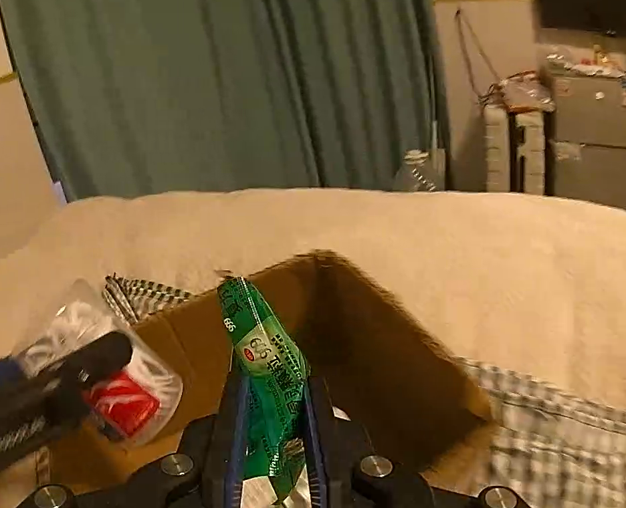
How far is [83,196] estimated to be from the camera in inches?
45.66

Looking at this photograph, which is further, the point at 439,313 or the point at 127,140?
the point at 127,140

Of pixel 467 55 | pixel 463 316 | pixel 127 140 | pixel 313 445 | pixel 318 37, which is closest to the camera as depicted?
pixel 313 445

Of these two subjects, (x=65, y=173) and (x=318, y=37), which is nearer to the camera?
(x=65, y=173)

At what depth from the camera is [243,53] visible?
75.66 inches

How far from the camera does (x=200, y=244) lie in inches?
25.38

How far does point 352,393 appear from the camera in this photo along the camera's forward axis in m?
0.393

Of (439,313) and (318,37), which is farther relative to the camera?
(318,37)

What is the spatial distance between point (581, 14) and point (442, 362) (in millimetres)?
2066

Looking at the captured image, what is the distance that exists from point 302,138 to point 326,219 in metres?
1.894

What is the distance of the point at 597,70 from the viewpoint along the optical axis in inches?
51.18

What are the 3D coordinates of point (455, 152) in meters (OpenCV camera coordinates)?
(0.772, -0.550, 2.098)

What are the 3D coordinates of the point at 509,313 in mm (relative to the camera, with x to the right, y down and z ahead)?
(216, 62, 410)

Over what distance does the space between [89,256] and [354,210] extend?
0.495 metres

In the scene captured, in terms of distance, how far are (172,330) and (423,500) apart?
306mm

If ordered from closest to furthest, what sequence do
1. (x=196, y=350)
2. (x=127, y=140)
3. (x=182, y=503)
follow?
1. (x=182, y=503)
2. (x=196, y=350)
3. (x=127, y=140)

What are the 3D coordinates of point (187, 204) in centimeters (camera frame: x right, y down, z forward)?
(-25.1, -10.3, 80.4)

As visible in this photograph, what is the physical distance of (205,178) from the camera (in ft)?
5.568

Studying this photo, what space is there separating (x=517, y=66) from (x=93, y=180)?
1929mm

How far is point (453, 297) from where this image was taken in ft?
1.453

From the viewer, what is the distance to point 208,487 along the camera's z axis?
0.068 meters

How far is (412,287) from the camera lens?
1.532ft

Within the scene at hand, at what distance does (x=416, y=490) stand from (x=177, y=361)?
0.321 metres
